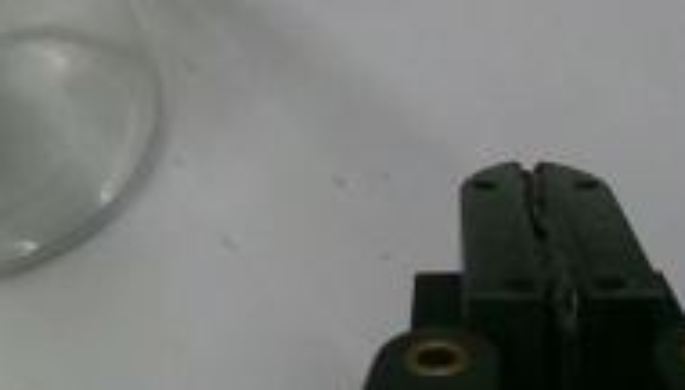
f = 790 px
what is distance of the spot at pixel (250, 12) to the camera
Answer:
21 cm
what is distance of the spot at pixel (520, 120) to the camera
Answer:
18 cm
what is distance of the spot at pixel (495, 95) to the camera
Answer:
19 cm
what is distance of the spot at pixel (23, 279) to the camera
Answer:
18 cm
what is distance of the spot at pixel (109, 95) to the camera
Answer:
20 cm
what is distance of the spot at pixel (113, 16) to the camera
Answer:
22 cm
